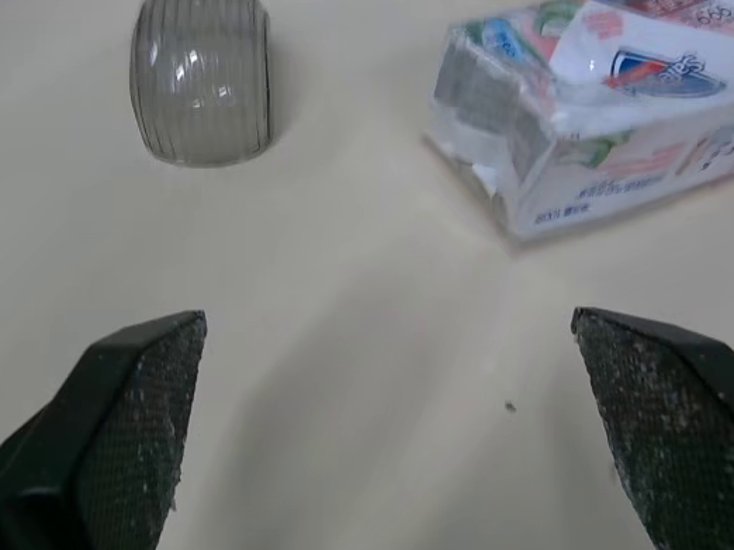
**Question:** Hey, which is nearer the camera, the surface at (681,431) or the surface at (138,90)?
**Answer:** Out of the surface at (681,431) and the surface at (138,90), closest to the camera is the surface at (681,431).

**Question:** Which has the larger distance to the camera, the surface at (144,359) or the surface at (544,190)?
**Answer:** Between the surface at (144,359) and the surface at (544,190), the greater distance from the camera belongs to the surface at (544,190).

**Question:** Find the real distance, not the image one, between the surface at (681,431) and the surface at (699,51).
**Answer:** The estimated distance from the surface at (699,51) to the surface at (681,431) is 0.152m.

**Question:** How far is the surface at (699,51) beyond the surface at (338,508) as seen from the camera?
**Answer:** Measured from the camera, the surface at (699,51) sits behind the surface at (338,508) by 0.050m.

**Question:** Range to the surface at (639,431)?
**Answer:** The estimated depth of the surface at (639,431) from the camera is 0.083m.

